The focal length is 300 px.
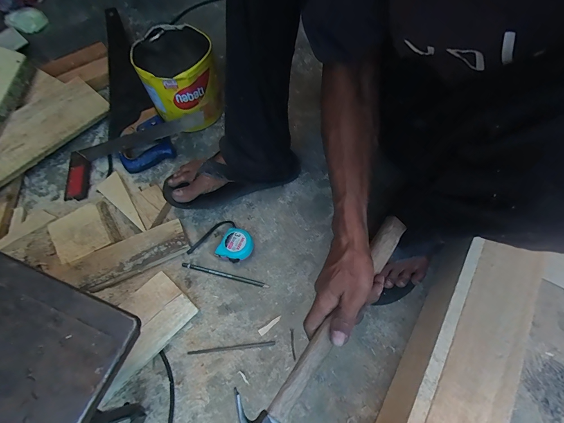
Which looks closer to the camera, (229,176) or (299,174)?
(229,176)

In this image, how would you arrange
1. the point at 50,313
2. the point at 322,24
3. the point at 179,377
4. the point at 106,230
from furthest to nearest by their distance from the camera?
the point at 106,230 > the point at 179,377 > the point at 322,24 > the point at 50,313

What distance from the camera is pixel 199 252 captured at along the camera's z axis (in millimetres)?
548

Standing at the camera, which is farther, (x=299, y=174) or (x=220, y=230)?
(x=299, y=174)

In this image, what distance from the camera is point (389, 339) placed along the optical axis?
0.489 meters

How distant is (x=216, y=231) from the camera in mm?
567

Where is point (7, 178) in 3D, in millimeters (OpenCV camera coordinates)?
(-511, -61, 549)

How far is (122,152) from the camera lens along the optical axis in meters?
0.601

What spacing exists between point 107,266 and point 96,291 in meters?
0.045

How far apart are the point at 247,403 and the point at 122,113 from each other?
25.09 inches

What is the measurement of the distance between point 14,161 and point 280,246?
1.741ft

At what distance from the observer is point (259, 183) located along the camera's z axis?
57.5 centimetres

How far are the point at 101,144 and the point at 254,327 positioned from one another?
49.4cm

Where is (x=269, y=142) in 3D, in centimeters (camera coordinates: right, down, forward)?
(-2.0, -11.5, 49.7)

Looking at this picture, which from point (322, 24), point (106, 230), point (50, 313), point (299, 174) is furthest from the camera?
point (299, 174)

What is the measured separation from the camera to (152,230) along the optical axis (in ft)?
1.730

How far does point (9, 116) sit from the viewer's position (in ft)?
1.852

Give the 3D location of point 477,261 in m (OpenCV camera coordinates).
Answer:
(0.298, 0.076, 0.449)

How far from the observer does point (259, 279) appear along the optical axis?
532mm

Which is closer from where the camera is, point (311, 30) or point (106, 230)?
point (311, 30)

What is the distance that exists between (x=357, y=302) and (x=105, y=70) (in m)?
0.813

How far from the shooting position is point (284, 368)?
1.539 ft

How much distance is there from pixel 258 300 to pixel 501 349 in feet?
1.176
